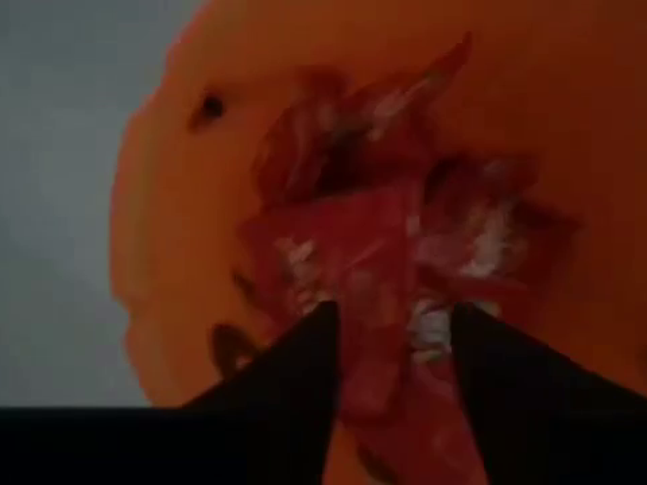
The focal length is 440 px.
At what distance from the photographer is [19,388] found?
26.0 centimetres

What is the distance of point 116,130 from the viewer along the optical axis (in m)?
0.25

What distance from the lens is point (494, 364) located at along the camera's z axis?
78 millimetres

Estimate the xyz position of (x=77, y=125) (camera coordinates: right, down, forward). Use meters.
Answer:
(-0.134, -0.064, 0.251)

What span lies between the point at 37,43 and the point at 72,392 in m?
0.19

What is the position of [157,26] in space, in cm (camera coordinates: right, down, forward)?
(-9.0, -11.8, 24.6)

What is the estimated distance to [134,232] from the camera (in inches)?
4.59

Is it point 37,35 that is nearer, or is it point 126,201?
point 126,201

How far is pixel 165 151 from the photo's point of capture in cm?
11.8

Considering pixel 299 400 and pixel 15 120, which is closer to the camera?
pixel 299 400

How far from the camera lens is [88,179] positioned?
0.25 metres

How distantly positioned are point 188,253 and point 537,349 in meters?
0.10

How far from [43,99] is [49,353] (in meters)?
0.14

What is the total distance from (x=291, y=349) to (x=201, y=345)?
63 millimetres

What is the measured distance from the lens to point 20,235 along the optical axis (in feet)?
0.84

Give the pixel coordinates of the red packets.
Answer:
(382, 256)

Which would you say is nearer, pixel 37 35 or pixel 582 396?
pixel 582 396

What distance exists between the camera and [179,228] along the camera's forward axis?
12.7 centimetres
